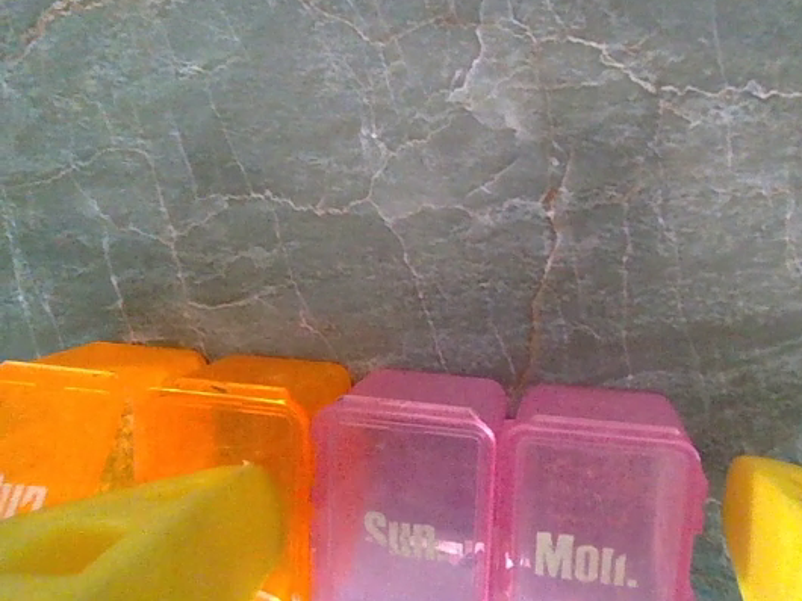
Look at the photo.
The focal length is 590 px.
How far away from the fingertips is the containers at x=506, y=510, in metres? 0.007 metres.
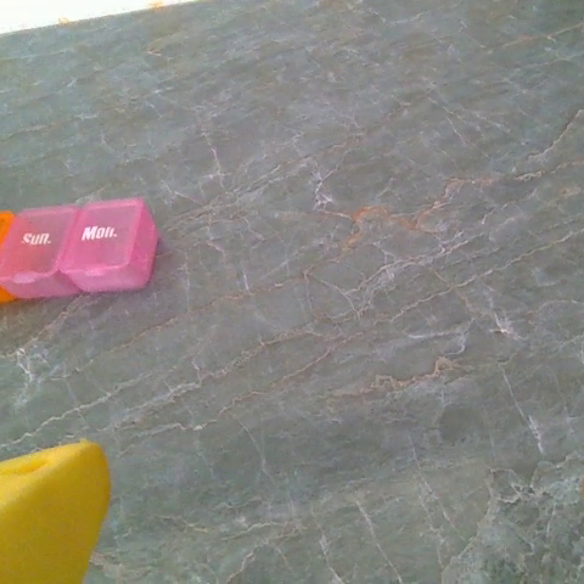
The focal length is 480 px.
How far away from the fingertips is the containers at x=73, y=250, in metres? 0.155 metres.
